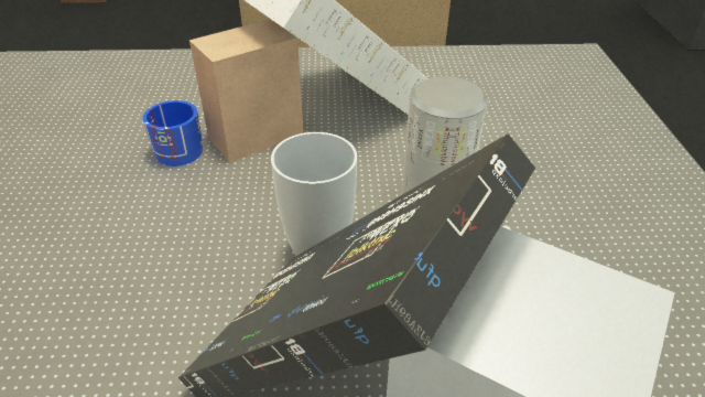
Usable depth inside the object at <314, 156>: 98 mm
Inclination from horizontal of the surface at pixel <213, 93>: 89 degrees
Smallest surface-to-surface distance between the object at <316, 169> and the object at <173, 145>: 154 mm
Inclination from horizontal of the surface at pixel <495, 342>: 0 degrees
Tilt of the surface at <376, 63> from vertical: 0 degrees
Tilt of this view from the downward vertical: 49 degrees
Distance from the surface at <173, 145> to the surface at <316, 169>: 179 mm
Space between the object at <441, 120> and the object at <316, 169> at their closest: 63 mm
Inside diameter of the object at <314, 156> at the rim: 64 mm
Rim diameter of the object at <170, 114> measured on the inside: 48 mm
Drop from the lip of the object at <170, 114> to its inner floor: 46 mm
